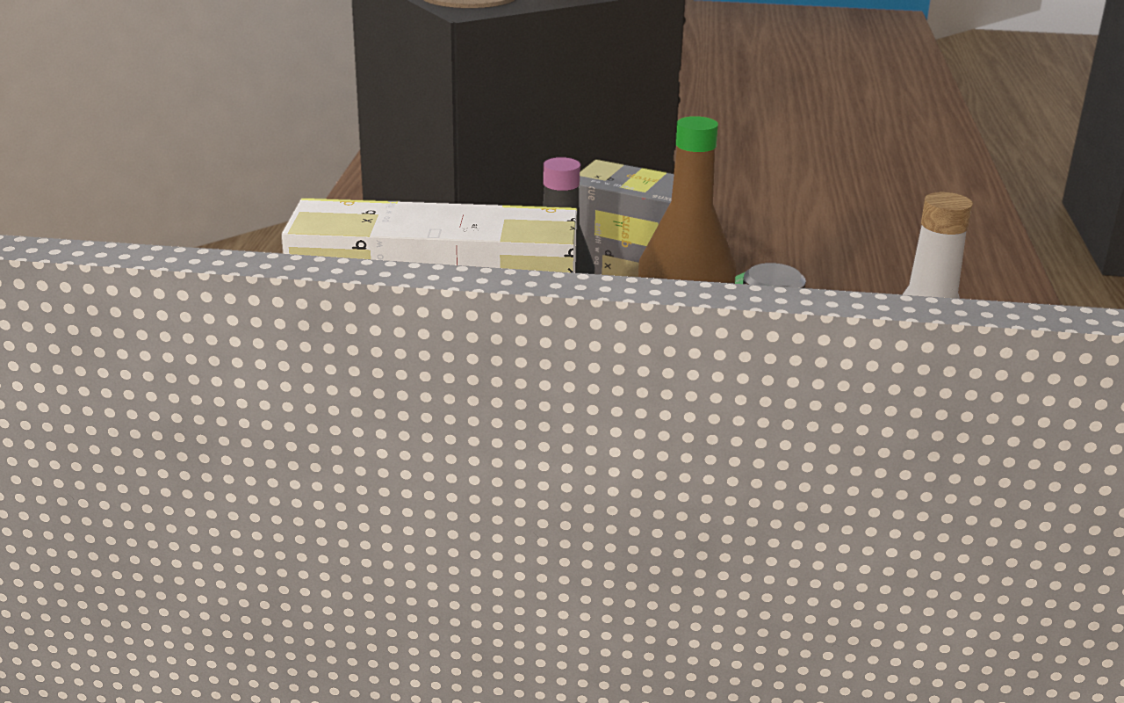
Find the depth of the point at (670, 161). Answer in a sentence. From the viewpoint of this photo, the point at (670, 161) is 4.9 ft away.
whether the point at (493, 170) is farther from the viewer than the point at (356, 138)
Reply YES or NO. NO
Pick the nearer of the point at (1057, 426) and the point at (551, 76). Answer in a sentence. Between the point at (1057, 426) and the point at (551, 76), the one more in the foreground is the point at (1057, 426).
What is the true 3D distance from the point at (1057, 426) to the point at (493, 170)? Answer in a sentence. The distance separating the point at (1057, 426) and the point at (493, 170) is roughly 3.2 ft.
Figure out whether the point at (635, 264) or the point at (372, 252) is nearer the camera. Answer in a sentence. Comparing the point at (372, 252) with the point at (635, 264), the nearer to the camera is the point at (372, 252).
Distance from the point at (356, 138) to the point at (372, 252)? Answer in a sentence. As the crow flies, the point at (372, 252) to the point at (356, 138) is 9.2 ft.
